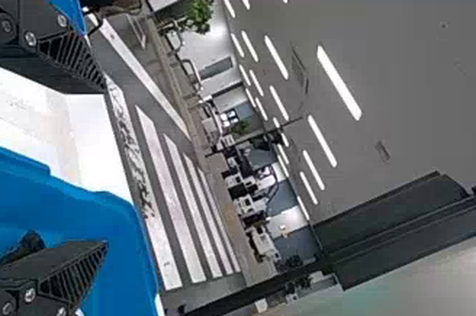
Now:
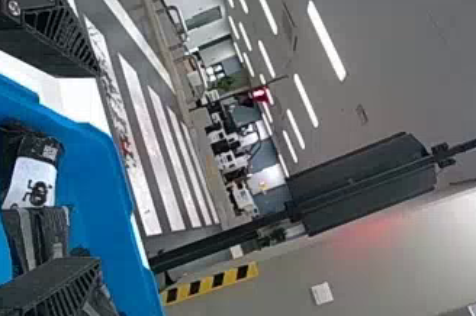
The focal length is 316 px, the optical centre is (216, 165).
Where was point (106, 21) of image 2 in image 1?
[124, 76]
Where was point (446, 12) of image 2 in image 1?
[461, 48]
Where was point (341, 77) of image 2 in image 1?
[357, 116]
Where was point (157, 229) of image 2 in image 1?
[177, 282]
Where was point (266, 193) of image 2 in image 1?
[286, 236]
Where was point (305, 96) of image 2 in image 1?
[321, 136]
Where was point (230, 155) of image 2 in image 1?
[247, 199]
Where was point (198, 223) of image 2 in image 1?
[218, 273]
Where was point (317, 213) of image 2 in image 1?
[351, 264]
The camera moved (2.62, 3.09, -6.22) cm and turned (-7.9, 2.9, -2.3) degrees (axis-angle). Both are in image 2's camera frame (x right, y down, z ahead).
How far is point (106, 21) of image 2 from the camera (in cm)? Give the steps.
Same point in image 1: (124, 76)
Lens distortion: small
With the camera's turn undone = (124, 76) rotated by (7.9, -2.9, 2.3) degrees = (106, 20)
Disparity in y = 20 - 21 = -1 px, too small to triangulate
Depth ≈ 387.7 cm
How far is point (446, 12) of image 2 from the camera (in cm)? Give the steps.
Same point in image 1: (461, 48)
Lens distortion: small
With the camera's turn undone = (461, 48) rotated by (7.9, -2.9, 2.3) degrees = (455, 11)
Disparity in x = 455 - 446 = 9 px, too small to triangulate
Depth ≈ 229.6 cm
